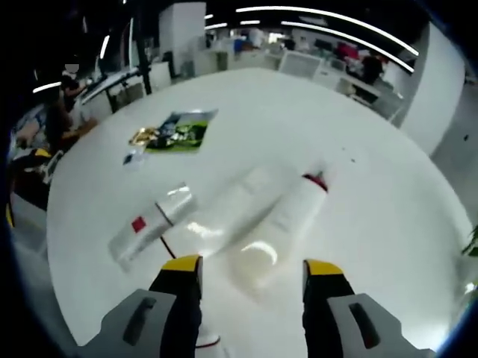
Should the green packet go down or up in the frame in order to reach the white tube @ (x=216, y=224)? down
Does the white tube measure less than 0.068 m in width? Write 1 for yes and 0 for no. 1
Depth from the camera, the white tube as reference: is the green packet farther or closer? farther
